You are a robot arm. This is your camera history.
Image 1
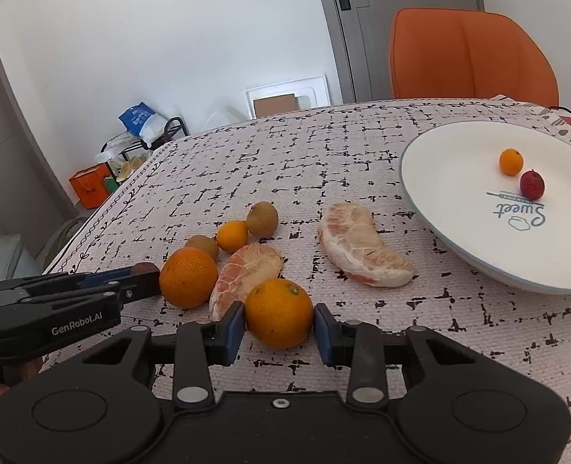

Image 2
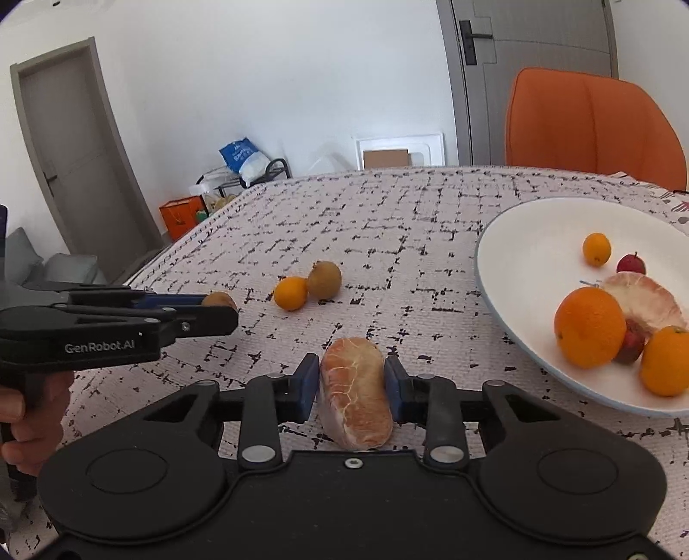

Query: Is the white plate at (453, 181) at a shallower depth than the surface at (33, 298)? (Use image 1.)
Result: No.
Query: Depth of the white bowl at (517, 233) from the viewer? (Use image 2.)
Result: I'd say 0.211 m.
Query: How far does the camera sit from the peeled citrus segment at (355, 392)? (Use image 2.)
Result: It's roughly 0.117 m from the lens.
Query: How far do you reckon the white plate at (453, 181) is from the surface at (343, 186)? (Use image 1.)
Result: I get 0.098 m.
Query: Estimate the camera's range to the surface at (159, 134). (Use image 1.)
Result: Estimated at 1.678 m.
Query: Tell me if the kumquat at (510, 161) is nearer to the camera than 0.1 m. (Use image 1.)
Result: No.
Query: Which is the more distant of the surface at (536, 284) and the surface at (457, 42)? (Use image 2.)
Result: I think the surface at (457, 42).
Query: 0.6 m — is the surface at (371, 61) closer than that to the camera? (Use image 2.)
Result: No.
